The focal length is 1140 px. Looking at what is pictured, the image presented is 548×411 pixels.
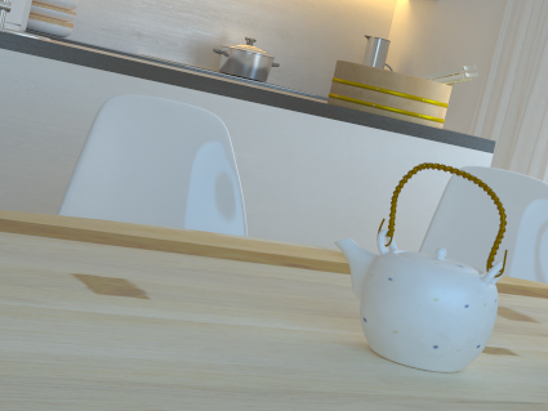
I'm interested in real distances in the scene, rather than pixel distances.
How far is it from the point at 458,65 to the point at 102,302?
14.5ft

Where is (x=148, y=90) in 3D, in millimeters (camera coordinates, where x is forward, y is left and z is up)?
(2957, 314, 293)

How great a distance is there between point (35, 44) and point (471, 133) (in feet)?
9.07

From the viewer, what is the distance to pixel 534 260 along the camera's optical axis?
100 inches

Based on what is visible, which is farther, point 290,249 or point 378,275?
point 290,249

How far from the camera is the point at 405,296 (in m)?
1.16

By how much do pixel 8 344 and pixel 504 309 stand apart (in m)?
0.91

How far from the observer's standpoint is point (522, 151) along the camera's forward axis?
4.74 meters

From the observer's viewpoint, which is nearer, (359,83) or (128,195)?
(128,195)

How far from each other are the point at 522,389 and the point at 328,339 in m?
0.21

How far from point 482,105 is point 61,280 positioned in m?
4.03

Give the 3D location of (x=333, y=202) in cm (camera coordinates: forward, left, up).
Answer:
(327, -17, 1)

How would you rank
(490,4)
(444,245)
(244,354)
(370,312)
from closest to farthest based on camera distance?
(244,354) → (370,312) → (444,245) → (490,4)

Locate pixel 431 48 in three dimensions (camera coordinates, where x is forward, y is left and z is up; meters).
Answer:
(5.65, -0.79, 0.79)

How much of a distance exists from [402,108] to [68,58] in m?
1.05

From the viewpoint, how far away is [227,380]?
3.28ft

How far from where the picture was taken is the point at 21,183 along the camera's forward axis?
2864 mm

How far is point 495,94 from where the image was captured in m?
5.04

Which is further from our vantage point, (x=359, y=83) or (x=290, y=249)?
(x=359, y=83)

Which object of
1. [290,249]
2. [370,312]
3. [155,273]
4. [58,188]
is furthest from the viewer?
[58,188]

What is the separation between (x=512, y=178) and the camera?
8.41ft

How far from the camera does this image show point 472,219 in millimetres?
2543

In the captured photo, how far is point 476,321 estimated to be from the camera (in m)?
1.17
